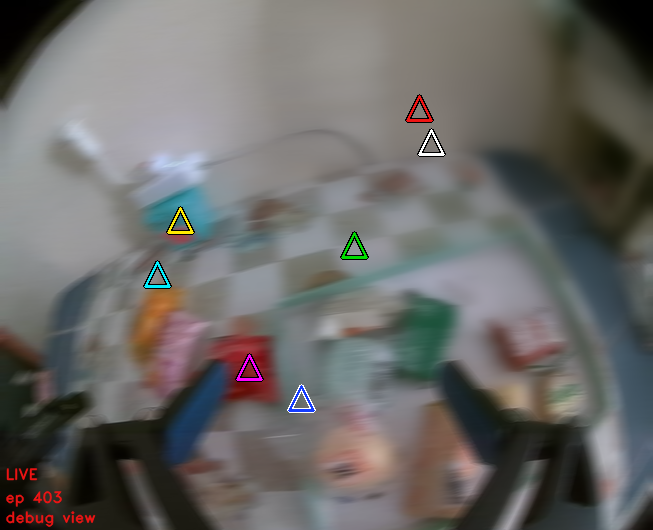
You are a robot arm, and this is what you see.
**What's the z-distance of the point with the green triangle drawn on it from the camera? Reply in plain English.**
From where the picture was taken, the point with the green triangle drawn on it is about 289 mm away.

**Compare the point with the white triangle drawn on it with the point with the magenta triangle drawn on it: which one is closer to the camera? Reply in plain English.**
Comparing how far the point with the white triangle drawn on it and the point with the magenta triangle drawn on it are from the camera, the nearer is the point with the magenta triangle drawn on it.

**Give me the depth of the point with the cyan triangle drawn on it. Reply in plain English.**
The range from the camera to the point with the cyan triangle drawn on it is 330 mm.

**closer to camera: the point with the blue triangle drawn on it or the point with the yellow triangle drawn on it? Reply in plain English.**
Between the point with the blue triangle drawn on it and the point with the yellow triangle drawn on it, the one more in the foreground is the point with the blue triangle drawn on it.

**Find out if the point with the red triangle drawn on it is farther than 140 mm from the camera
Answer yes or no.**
Yes

